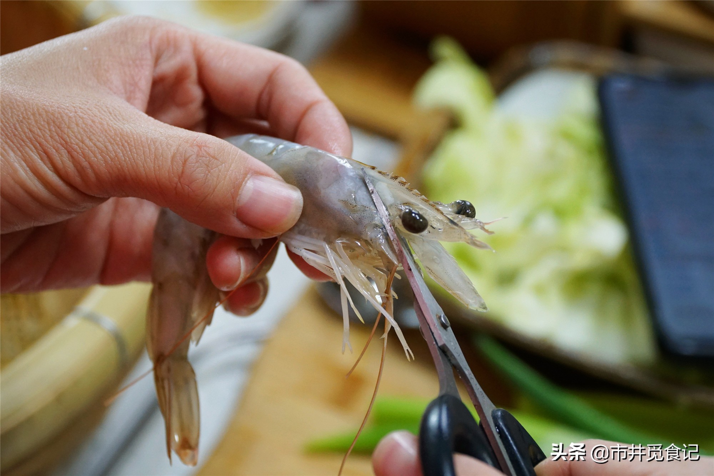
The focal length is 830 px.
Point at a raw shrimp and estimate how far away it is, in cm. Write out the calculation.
Position in the image: (315, 240)
Opposite edges: (147, 337), (467, 203)
Apparent span = √((467 − 147)² + (337 − 203)²) = 347 px
Actual span ≈ 10.0 cm
Distance from the camera = focal length × actual span / apparent span = 830 × 10.0 / 347 = 23.9 cm
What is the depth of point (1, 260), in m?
0.283
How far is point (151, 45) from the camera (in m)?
0.276
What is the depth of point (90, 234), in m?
0.301
